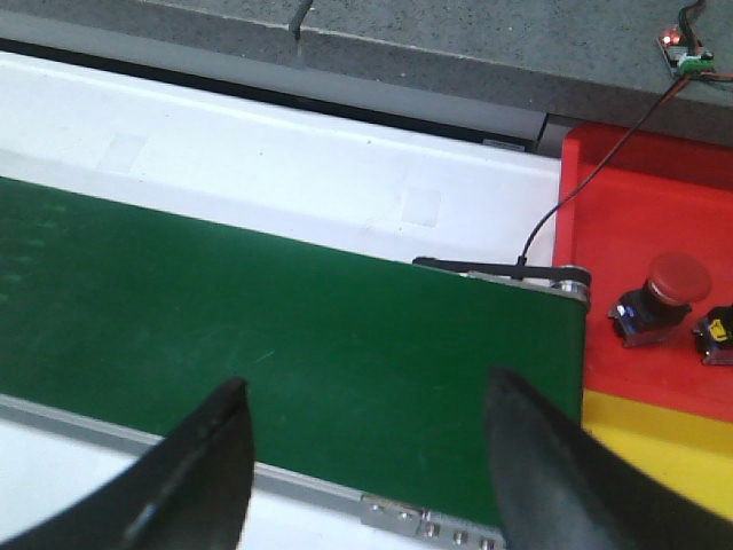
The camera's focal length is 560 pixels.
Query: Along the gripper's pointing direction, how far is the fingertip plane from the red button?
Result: Only counting the approach direction, the red button is forward of the fingertip plane by 9.0 inches.
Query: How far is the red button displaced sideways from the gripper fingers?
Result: The side-to-side move that centers the gripper on the red button is 7.8 inches to the right.
